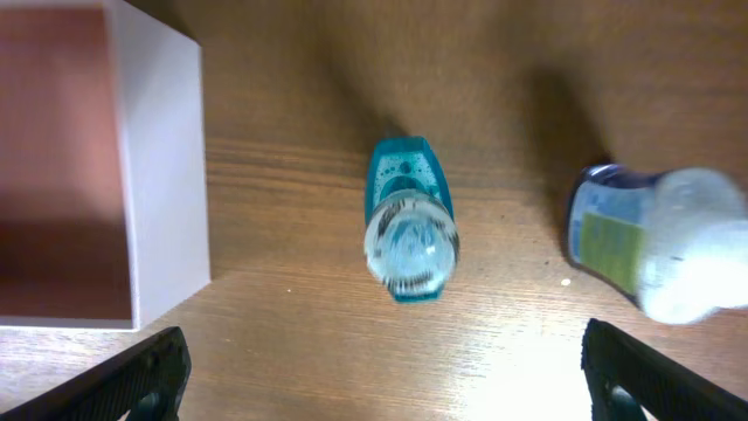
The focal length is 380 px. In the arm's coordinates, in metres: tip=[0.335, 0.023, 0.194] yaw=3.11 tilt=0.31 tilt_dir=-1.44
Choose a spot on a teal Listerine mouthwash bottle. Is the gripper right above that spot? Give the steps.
Teal Listerine mouthwash bottle: pixel (411, 240)
Where the gripper would land: (385, 221)
Error right in the image ≈ 0.011 m
Error up in the image ≈ 0.022 m (measured in the arm's xy plane; from this camera angle, the point appears below the landing spot)
Image right, in the arm's axes = (cos(yaw), sin(yaw)) = (cos(3.11), sin(3.11)) = (-1.000, 0.032)
Image up, in the arm's axes = (-sin(yaw), cos(yaw)) = (-0.032, -1.000)
Move = error right × image right + error up × image up = 0.011 × (-1.000, 0.032) + 0.022 × (-0.032, -1.000) = (-0.012, -0.022) m
New position = tip + move = (0.335, 0.023) + (-0.012, -0.022) = (0.323, 0.001) m
Distance to move = √((-0.012)² + (-0.022)²) = 0.025 m
Lined up (within 0.02 m)? 0.025 ≥ 0.02, so no
